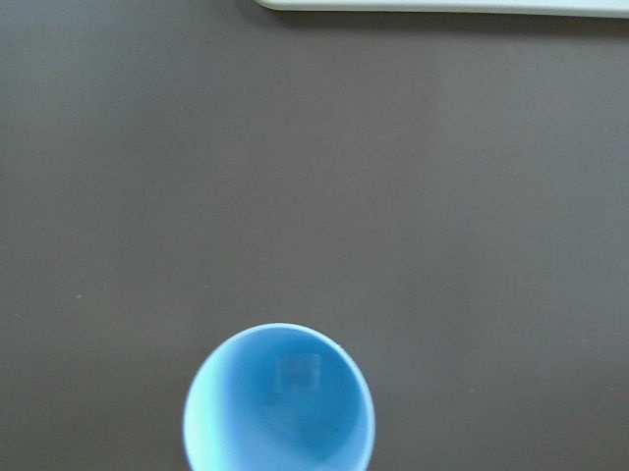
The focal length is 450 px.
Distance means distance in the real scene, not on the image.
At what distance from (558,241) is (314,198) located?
0.142m

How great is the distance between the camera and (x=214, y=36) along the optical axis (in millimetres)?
312

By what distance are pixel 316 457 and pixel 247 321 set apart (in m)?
0.085

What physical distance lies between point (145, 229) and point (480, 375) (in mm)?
220

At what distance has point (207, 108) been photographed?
0.993 feet

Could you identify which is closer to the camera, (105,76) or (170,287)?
(170,287)

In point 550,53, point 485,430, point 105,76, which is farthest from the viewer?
point 105,76

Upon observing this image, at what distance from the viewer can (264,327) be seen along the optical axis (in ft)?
0.608

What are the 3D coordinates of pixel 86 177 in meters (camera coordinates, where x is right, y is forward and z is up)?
(-0.154, 0.306, 0.038)

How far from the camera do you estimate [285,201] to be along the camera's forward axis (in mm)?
283

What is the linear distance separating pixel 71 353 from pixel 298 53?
0.241 metres

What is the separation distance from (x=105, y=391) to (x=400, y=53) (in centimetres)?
28.0

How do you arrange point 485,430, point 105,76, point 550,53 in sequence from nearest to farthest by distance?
point 485,430 < point 550,53 < point 105,76

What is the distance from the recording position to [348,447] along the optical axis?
0.218 m

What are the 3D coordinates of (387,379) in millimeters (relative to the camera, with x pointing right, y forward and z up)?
(41, 256, -82)

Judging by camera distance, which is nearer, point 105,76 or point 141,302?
point 141,302

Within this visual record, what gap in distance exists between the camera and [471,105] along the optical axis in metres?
0.278

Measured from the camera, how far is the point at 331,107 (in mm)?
291

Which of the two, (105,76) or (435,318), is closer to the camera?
(435,318)

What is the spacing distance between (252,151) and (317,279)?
9.3 centimetres

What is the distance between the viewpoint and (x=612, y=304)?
0.247 m

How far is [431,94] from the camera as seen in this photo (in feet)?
0.928

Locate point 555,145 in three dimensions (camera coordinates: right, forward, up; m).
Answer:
(0.141, 0.267, 0.052)
